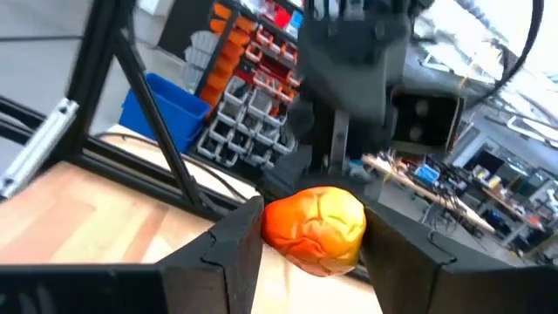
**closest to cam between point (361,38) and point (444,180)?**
Point (361,38).

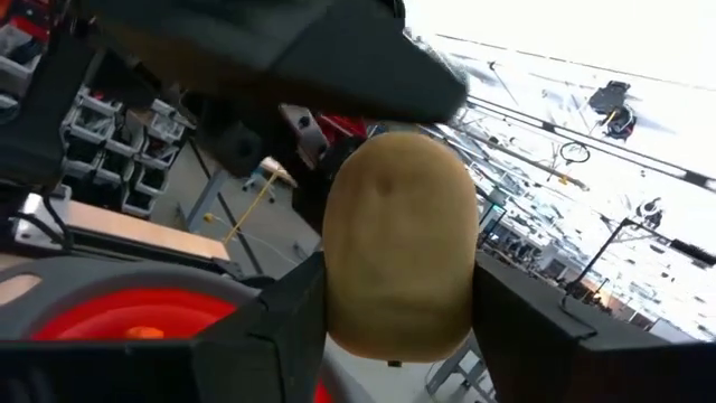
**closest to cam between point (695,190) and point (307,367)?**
Point (307,367).

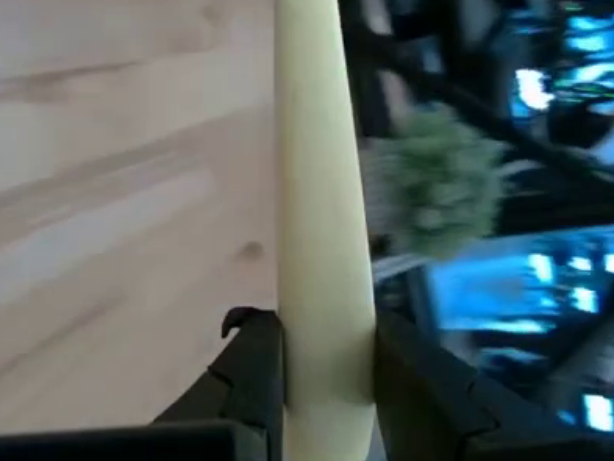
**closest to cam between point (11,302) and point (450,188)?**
Point (11,302).

